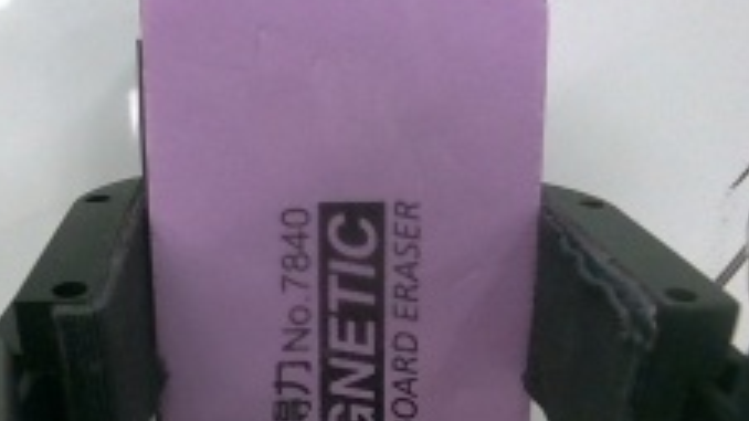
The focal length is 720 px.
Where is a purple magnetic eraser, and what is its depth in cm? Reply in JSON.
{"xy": [343, 67], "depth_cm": 9.0}
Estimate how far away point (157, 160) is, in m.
0.091
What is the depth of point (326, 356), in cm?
9.8
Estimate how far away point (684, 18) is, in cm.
13.2
